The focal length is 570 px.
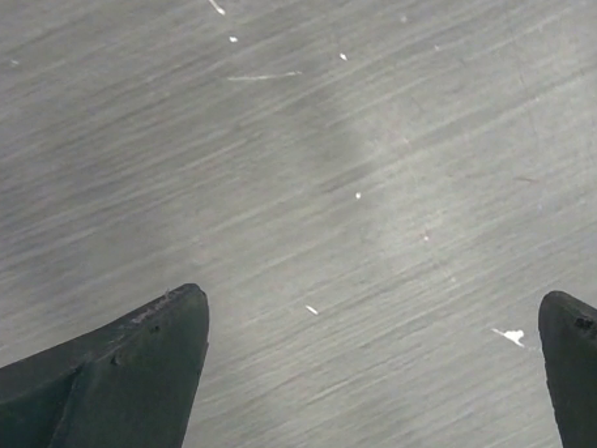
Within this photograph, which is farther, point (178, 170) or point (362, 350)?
point (362, 350)

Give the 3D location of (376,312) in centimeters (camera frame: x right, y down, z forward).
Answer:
(4.5, 5.1, 32.0)

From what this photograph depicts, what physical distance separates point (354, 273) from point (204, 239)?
3.28 inches

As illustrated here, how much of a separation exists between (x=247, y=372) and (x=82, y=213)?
123 millimetres

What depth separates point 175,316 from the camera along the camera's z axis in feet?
0.42

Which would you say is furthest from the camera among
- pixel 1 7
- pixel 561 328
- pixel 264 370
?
pixel 264 370

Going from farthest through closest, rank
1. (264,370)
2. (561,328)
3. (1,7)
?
(264,370) → (1,7) → (561,328)

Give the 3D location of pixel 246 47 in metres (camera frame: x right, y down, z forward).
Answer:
(-0.025, -0.089, 0.291)

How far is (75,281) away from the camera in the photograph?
0.32 m

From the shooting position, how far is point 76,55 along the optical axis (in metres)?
0.29

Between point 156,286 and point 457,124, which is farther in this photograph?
point 156,286

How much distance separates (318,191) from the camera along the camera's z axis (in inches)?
12.03

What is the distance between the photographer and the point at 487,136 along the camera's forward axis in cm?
29.8

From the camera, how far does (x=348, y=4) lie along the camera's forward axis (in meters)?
0.28

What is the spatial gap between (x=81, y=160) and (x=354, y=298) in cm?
16.0

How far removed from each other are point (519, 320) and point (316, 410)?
131 mm

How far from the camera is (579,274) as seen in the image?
1.031ft

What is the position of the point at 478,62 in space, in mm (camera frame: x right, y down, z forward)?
(96, -86, 290)

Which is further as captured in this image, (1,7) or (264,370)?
(264,370)

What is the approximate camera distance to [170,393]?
125 mm

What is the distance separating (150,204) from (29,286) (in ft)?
0.26

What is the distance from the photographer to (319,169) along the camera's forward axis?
0.30m

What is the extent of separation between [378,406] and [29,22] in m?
0.27
